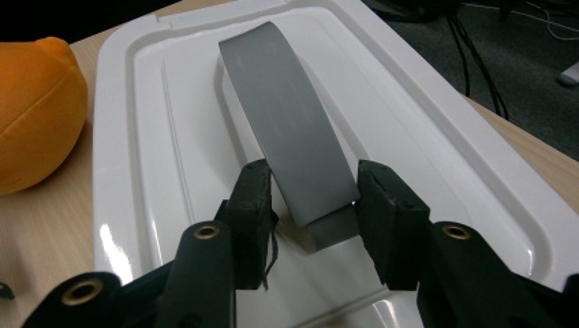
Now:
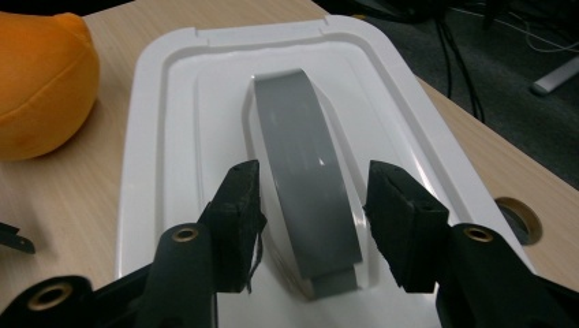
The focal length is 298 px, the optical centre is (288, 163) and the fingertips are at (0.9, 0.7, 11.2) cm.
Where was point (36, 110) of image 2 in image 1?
[11, 141]
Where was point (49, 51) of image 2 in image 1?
[26, 78]
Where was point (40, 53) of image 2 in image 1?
[15, 81]
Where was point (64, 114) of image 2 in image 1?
[46, 143]
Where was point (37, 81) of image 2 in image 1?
[12, 110]
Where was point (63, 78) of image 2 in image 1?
[41, 105]
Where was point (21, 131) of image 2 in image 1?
out of view
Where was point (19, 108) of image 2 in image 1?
out of view
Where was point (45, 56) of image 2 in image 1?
[21, 84]
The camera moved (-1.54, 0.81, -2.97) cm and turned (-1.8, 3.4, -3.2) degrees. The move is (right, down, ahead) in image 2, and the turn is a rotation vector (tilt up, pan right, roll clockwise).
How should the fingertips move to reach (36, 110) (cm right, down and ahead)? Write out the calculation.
Same point in image 1: (11, 141)
Lens distortion: small
Corrected for the turn = (11, 141) rotated by (1.8, -3.4, 3.2) degrees = (-23, 113)
Parallax in x = -23 - 36 = -59 px
Pixels from centre = -23 - 288 = -311 px
Depth = (focal length * move right - pixels from centre * move ahead) / parallax = (298 * (-1.54) - (-311) * (-2.97)) / (-59) = (-458.92 - 923.67) / (-59) = -1382.59 / (-59) = 23.4 cm
Right of the camera: about -20.1 cm
Down from the camera: about -4.3 cm
Offset = (right, down, depth) - fingertips = (-20.1, -4.3, 23.4) - (0.9, 0.7, 11.2) = (-21.0, -5.0, 12.2) cm
Between the fingers? no
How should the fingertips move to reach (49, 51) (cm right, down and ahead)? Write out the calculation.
Same point in image 1: (26, 78)
Lens distortion: small
Corrected for the turn = (26, 78) rotated by (1.8, -3.4, 3.2) degrees = (-4, 47)
Parallax in x = -4 - 49 = -53 px
Pixels from centre = -4 - 288 = -292 px
Depth = (focal length * move right - pixels from centre * move ahead) / parallax = (298 * (-1.54) - (-292) * (-2.97)) / (-53) = (-458.92 - 867.24) / (-53) = -1326.16 / (-53) = 25.0 cm
Right of the camera: about -20.3 cm
Down from the camera: about -9.6 cm
Offset = (right, down, depth) - fingertips = (-20.3, -9.6, 25.0) - (0.9, 0.7, 11.2) = (-21.2, -10.3, 13.8) cm
Between the fingers? no
